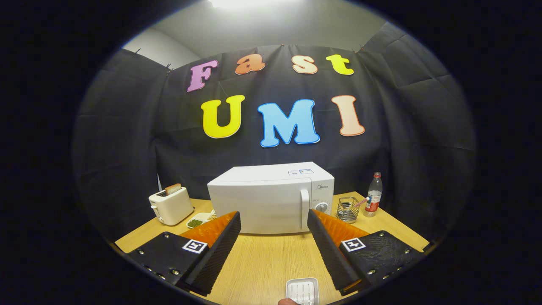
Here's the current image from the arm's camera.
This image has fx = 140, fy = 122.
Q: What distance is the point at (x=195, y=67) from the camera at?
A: around 31.0 in
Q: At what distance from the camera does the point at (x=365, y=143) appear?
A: around 27.2 in
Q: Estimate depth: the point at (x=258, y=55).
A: around 30.9 in
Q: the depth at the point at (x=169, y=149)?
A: around 31.1 in
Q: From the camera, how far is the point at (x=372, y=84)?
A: around 26.4 in
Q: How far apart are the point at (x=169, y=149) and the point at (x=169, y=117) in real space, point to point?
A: around 10.9 in
